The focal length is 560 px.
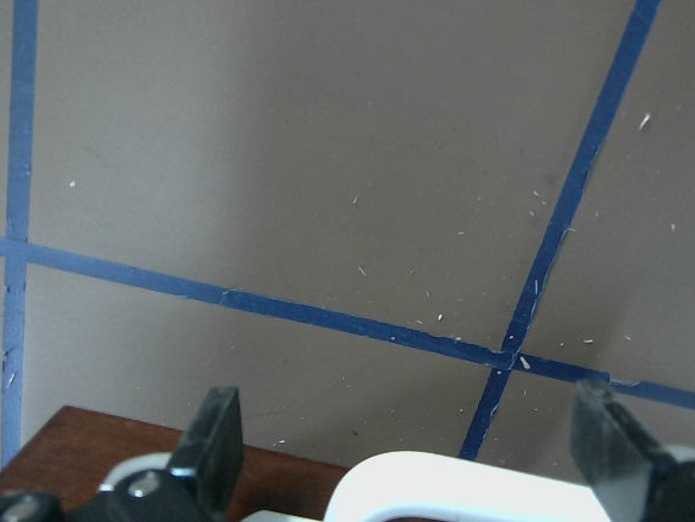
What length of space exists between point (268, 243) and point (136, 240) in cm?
6.0

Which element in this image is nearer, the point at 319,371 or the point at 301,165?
the point at 301,165

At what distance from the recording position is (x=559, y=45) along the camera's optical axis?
0.723 feet

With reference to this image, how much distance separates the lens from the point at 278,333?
0.894 feet

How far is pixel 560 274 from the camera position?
25.6 cm

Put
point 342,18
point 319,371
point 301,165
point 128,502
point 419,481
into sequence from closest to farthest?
1. point 128,502
2. point 419,481
3. point 342,18
4. point 301,165
5. point 319,371

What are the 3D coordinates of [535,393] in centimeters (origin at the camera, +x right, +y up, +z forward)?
(9.6, -6.7, 28.0)

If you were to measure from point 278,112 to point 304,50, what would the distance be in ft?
0.09

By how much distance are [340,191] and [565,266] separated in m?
0.11

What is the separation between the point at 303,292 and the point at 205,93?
3.87 inches

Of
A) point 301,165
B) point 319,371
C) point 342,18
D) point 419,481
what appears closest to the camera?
point 419,481

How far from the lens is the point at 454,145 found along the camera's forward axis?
0.24m

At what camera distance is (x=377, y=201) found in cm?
24.7

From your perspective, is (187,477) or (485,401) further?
(485,401)

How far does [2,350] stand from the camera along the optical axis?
282 millimetres

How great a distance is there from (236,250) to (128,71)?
0.287 feet

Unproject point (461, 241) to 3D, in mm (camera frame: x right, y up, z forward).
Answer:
(52, 9, 252)

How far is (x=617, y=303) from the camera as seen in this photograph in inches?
10.23

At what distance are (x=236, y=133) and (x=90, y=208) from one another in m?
0.08

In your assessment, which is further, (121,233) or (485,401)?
(485,401)

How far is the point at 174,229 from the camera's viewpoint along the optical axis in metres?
0.26

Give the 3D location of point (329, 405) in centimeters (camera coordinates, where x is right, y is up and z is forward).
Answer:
(-0.9, -7.4, 28.6)

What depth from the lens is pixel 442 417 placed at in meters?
0.29
